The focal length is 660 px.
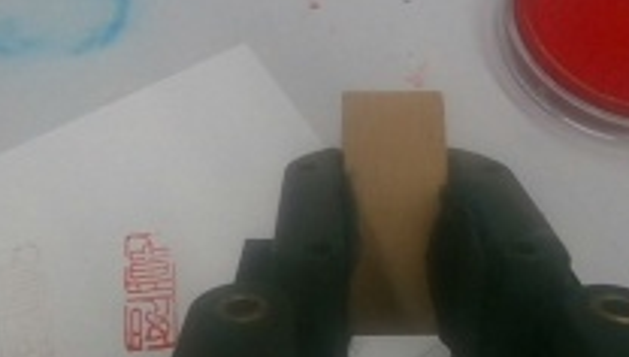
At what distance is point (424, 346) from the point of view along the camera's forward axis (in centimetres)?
17.3

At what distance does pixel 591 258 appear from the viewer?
19.0 cm

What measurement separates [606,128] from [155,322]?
151 millimetres

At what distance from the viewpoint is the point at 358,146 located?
0.110 metres

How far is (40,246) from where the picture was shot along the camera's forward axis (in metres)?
0.177

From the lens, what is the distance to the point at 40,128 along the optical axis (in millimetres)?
193

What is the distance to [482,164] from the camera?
10.7cm

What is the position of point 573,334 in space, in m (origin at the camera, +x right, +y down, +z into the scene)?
(0.028, 0.017, 0.069)

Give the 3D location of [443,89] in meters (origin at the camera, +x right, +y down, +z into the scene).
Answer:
(0.042, -0.029, 0.213)

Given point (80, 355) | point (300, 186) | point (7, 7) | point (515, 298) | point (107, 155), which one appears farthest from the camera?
point (7, 7)

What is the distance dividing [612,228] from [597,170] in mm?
20

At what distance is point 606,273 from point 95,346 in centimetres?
14.3

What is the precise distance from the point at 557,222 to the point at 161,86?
12.7 centimetres

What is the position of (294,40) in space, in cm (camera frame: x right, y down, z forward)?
(-0.6, -4.5, 21.7)

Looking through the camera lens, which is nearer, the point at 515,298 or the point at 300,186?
the point at 515,298

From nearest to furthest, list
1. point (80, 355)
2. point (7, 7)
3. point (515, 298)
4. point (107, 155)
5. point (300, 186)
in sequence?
point (515, 298) < point (300, 186) < point (80, 355) < point (107, 155) < point (7, 7)

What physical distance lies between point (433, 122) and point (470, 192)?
1.8 centimetres

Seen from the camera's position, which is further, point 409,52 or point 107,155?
point 409,52

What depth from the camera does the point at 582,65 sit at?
206 millimetres

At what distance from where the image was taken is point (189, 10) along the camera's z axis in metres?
0.218

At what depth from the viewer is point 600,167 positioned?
205 mm

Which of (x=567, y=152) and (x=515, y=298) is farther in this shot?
(x=567, y=152)

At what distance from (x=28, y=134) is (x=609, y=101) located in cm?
17.4
